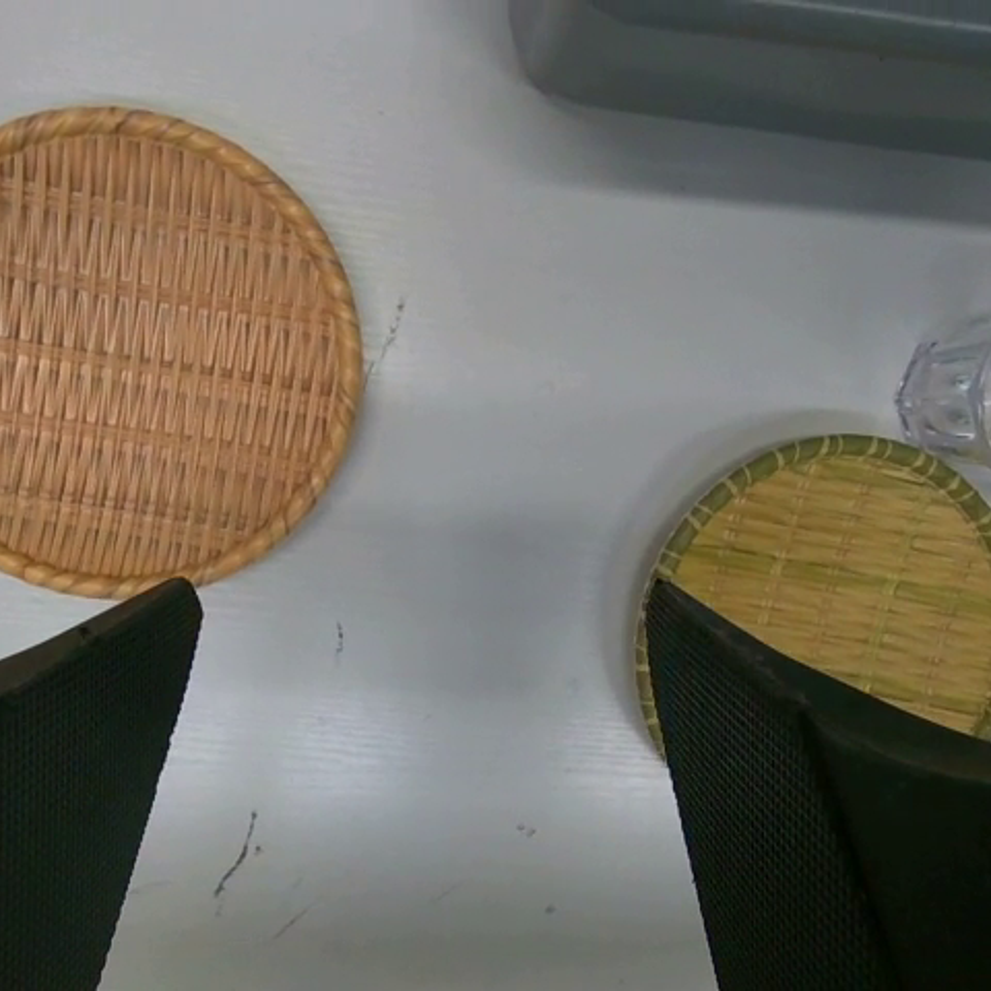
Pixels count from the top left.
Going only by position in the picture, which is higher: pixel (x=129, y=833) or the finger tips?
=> In the picture, the finger tips appear higher than pixel (x=129, y=833).
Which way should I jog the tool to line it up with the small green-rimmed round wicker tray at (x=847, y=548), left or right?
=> The side of the gripper that the small green-rimmed round wicker tray at (x=847, y=548) is on is the right.
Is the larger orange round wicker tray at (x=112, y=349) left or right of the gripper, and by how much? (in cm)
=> The sideways correction needed to align the end effector with the larger orange round wicker tray at (x=112, y=349) is 12.2 cm left.
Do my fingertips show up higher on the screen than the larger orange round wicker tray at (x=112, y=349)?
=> No.
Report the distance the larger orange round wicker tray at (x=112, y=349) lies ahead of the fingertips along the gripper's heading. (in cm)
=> Projected onto the approach axis, the distance from the fingertips to the larger orange round wicker tray at (x=112, y=349) comes to 15.5 cm.
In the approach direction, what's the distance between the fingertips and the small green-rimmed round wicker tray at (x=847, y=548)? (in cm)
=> Counting only the direction the gripper points, the small green-rimmed round wicker tray at (x=847, y=548) is ahead of the jaw tips by 12.5 cm.
